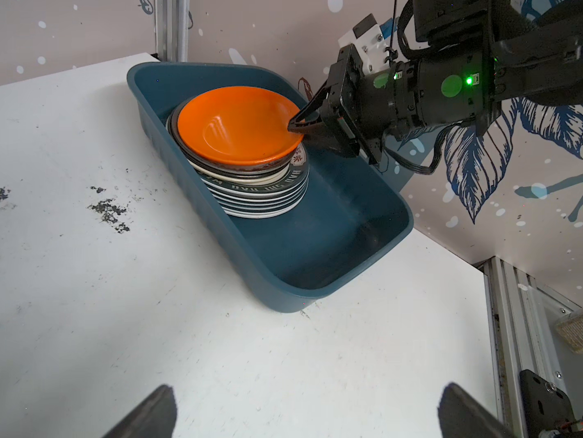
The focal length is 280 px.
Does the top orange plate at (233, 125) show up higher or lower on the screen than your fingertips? The top orange plate at (233, 125) is higher in the picture.
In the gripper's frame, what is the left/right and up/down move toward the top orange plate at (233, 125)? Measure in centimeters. Needs 8.8 centimetres left and 4.9 centimetres up to point at the top orange plate at (233, 125).
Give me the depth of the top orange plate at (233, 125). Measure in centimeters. Estimated at 35.2 centimetres.
